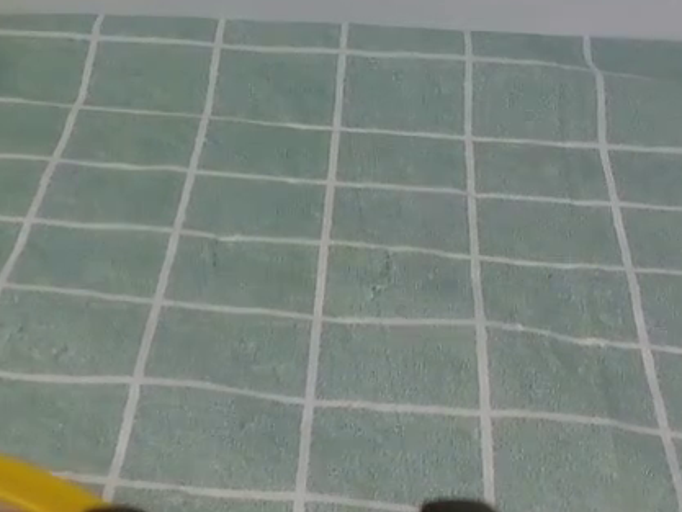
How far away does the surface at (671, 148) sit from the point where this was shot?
Depth: 20.2 in.

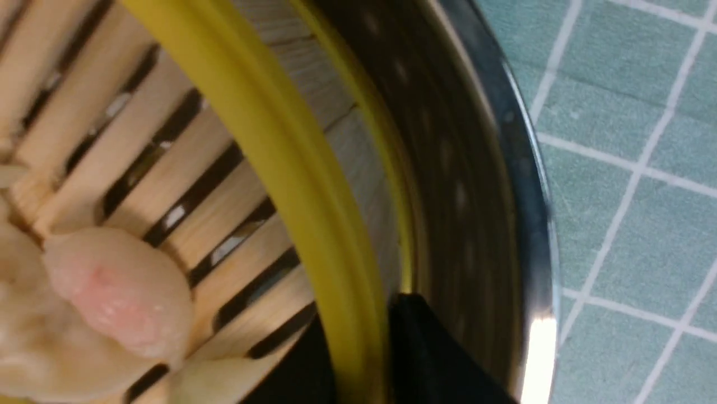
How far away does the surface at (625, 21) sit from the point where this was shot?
Depth: 5.9 in.

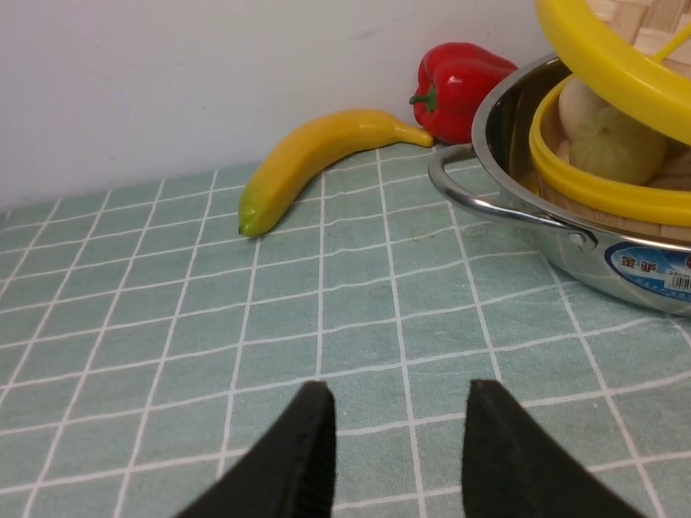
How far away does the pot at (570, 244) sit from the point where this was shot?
Depth: 12.3 in.

